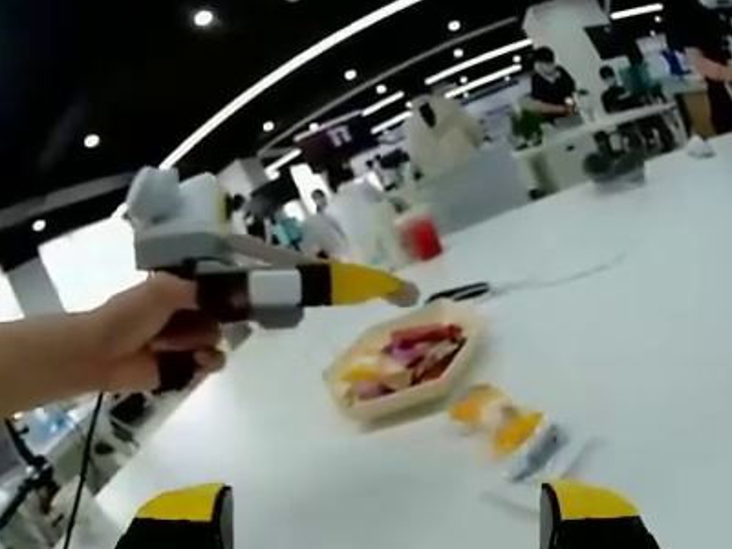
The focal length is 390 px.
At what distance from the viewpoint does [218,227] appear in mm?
248

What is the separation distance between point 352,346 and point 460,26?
5.728 meters

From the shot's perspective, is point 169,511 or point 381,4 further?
point 381,4

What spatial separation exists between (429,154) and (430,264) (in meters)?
1.648

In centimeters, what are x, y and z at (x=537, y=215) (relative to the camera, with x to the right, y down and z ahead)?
(39.7, -14.5, 84.1)

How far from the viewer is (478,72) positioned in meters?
5.174

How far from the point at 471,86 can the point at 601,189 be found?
531.3cm

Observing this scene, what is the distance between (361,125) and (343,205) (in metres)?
2.312

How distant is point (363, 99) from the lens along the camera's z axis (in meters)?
5.390

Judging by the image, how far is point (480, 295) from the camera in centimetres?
54.6

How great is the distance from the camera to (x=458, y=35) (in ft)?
15.689

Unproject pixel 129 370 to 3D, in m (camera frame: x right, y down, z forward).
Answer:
(-0.165, 0.062, 0.227)

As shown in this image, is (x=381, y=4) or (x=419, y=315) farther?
(x=381, y=4)

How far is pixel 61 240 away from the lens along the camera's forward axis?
3.914 m

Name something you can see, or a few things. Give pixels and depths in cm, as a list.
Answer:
- tray (344, 385): 46.5 cm

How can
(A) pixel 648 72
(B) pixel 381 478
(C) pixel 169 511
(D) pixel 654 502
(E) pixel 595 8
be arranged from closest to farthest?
1. (C) pixel 169 511
2. (D) pixel 654 502
3. (B) pixel 381 478
4. (A) pixel 648 72
5. (E) pixel 595 8

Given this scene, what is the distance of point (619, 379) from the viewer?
0.837 feet

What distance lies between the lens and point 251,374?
30.29 inches
